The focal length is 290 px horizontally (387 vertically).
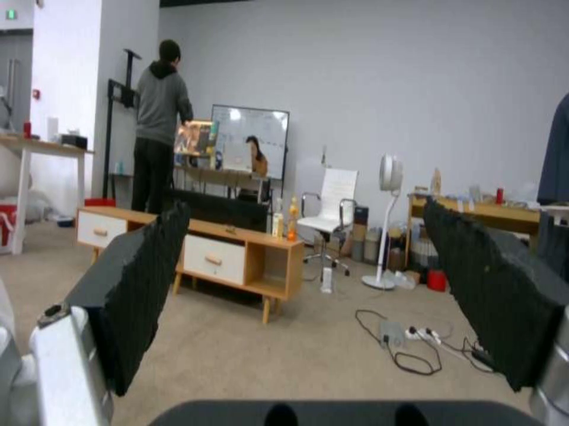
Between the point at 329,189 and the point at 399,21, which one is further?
the point at 399,21

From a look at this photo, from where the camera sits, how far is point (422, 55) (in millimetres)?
4290

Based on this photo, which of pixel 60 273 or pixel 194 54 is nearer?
pixel 60 273

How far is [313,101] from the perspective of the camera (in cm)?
485.7

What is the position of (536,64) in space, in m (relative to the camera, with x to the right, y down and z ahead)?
(3.330, -1.471, 3.858)

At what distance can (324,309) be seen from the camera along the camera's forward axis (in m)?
2.11

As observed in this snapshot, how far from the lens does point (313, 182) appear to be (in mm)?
4894

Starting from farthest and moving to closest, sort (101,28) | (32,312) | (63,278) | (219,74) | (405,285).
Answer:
(219,74) → (101,28) → (405,285) → (63,278) → (32,312)

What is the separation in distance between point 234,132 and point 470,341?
4.32 m

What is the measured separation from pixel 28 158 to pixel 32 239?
2.250ft

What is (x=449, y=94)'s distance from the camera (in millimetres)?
4181

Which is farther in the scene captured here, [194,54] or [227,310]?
[194,54]

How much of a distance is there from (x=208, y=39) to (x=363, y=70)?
9.639 ft

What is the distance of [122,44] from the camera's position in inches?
163.19

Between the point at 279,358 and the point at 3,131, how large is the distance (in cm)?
302.0

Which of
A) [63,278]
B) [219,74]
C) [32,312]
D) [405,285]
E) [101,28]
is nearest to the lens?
[32,312]

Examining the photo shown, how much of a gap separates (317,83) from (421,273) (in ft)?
9.22

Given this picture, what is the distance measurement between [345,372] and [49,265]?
7.414ft

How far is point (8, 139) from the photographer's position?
93.63 inches

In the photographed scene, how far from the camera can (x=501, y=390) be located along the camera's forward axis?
4.660 ft

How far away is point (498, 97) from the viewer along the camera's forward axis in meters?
3.99

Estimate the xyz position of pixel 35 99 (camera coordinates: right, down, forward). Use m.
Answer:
(-3.608, -1.218, 4.140)

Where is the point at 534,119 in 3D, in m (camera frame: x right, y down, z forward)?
(3.325, -0.923, 3.861)
